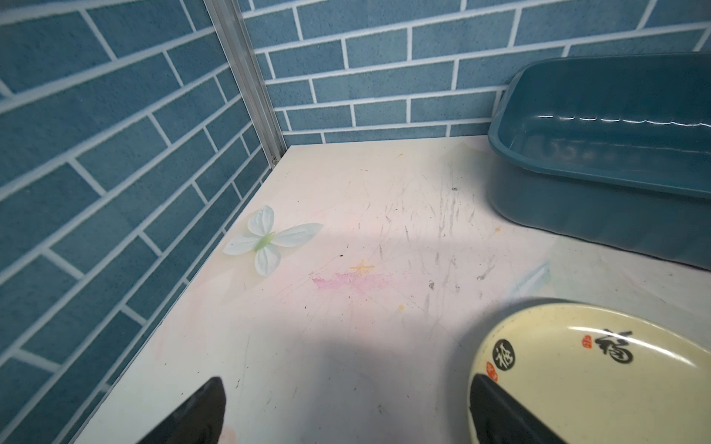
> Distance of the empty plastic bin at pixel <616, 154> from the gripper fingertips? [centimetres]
36.9cm
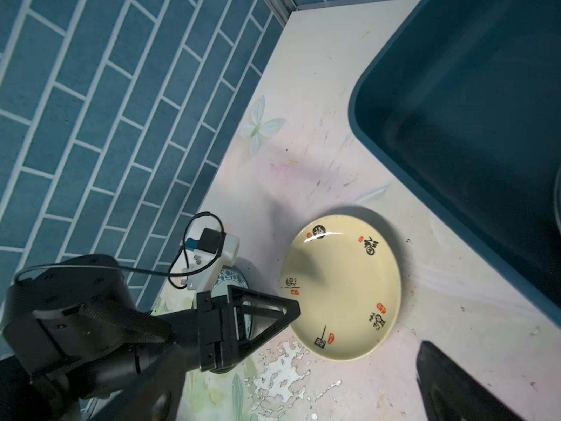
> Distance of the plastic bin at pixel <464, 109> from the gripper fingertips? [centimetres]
27.6cm
